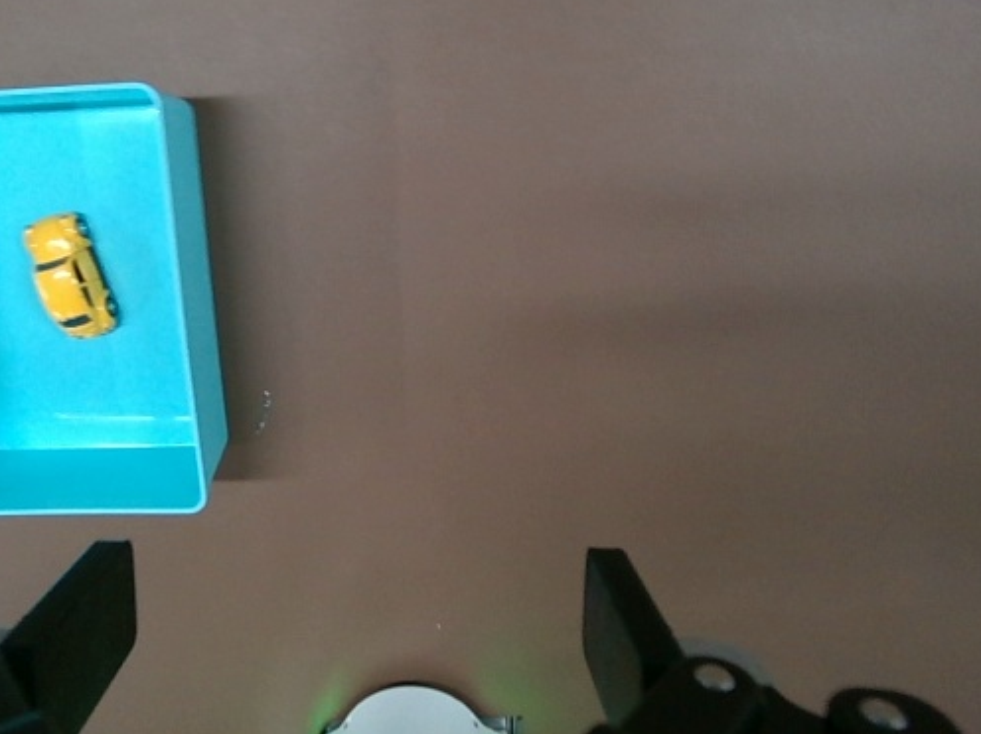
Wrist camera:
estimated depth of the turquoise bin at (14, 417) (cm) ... 68.6
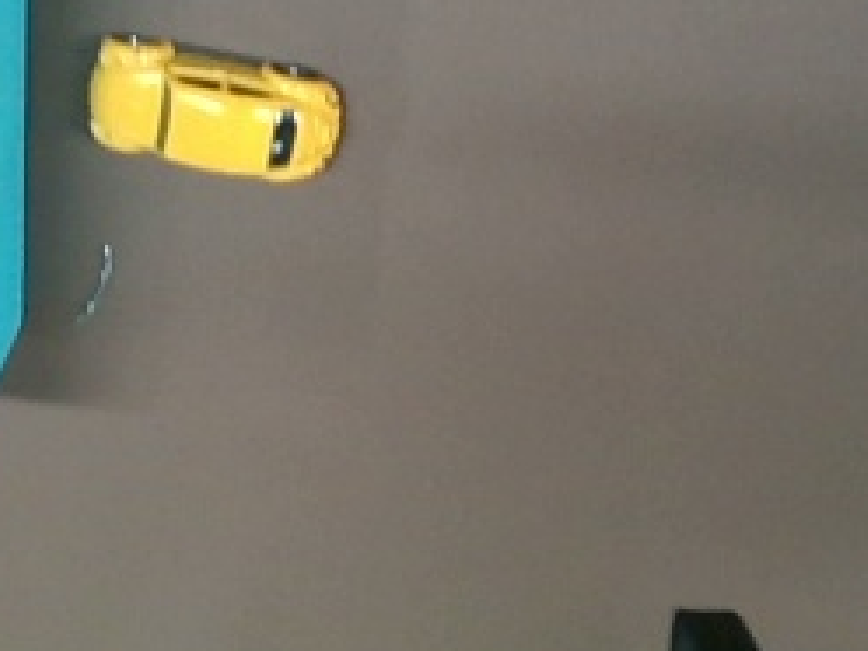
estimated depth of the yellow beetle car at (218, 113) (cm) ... 55.3
